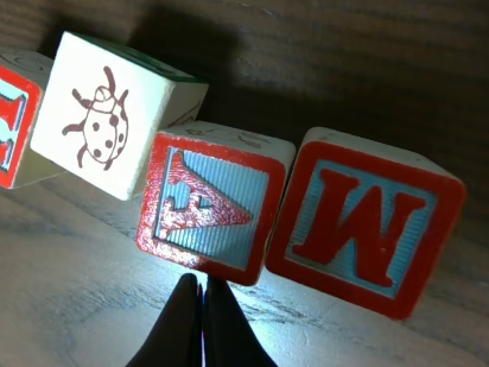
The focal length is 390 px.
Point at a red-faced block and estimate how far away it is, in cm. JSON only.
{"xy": [373, 201], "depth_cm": 7.2}
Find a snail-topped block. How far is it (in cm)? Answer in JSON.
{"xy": [217, 166], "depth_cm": 8.0}
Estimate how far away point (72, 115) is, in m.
0.090
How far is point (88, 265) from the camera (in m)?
0.133
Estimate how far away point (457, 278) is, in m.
0.097
